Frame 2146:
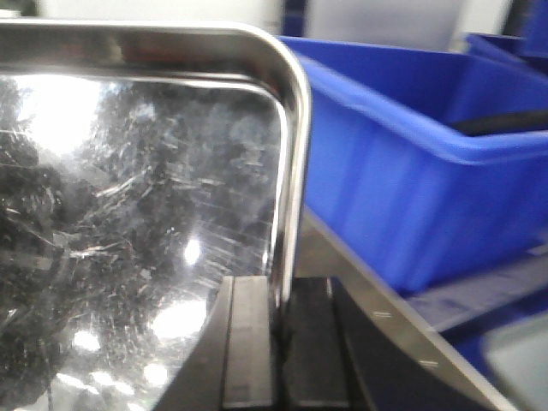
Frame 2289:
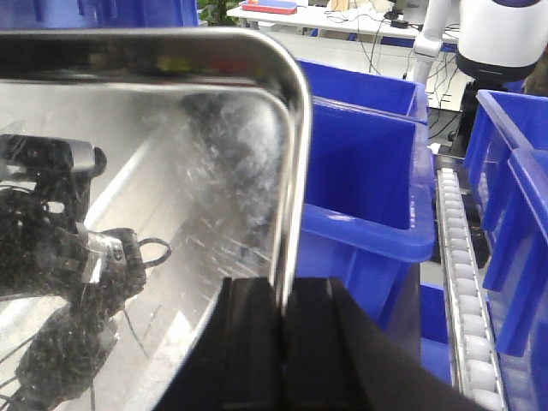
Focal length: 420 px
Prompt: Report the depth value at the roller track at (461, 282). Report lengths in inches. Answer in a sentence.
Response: I'd estimate 19.9 in.

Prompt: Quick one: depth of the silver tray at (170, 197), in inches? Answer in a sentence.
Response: I'd say 6.7 in.

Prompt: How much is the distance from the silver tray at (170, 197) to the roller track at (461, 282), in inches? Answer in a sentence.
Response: It comes to 17.3 in.

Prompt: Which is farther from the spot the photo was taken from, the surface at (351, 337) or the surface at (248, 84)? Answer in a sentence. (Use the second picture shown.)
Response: The surface at (248, 84) is farther.

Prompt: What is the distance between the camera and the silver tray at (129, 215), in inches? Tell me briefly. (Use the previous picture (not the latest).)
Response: 6.4 in, roughly.

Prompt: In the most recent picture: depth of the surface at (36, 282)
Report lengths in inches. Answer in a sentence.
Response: That's 7.0 in.

